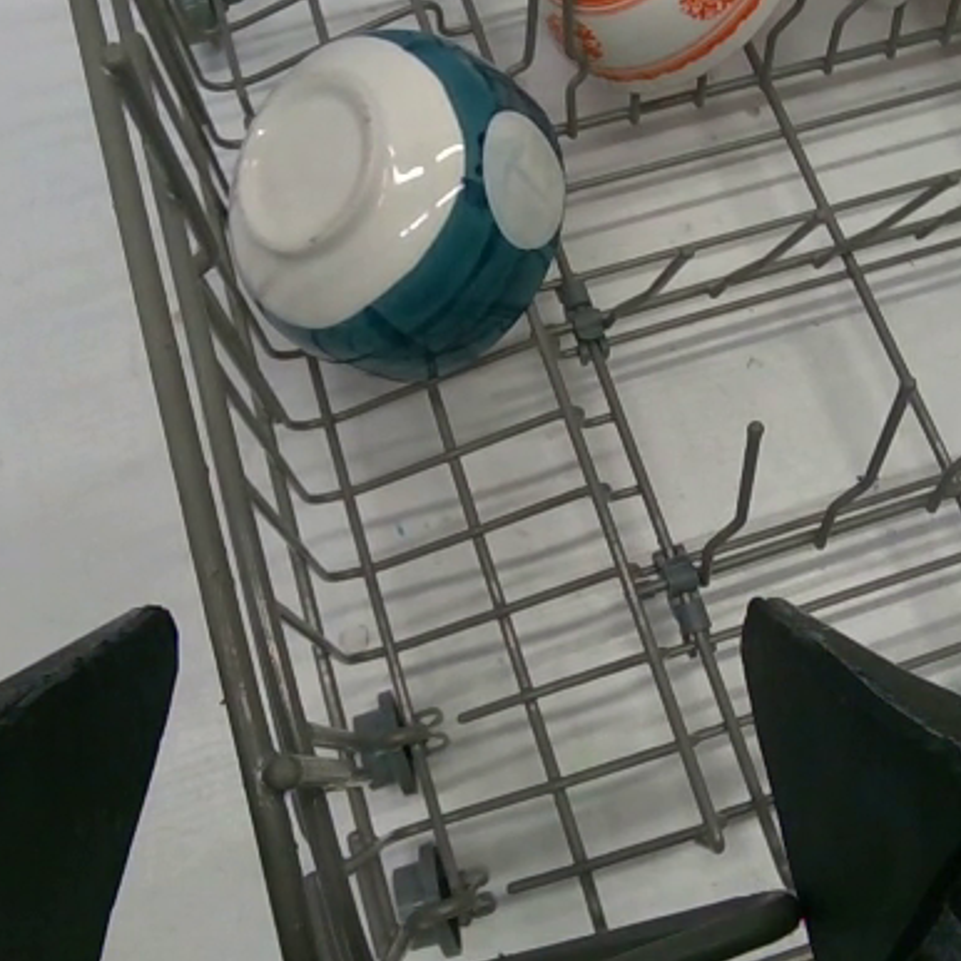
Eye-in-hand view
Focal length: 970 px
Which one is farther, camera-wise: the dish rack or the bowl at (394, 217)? The dish rack.
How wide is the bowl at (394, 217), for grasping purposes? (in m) 0.107 m.
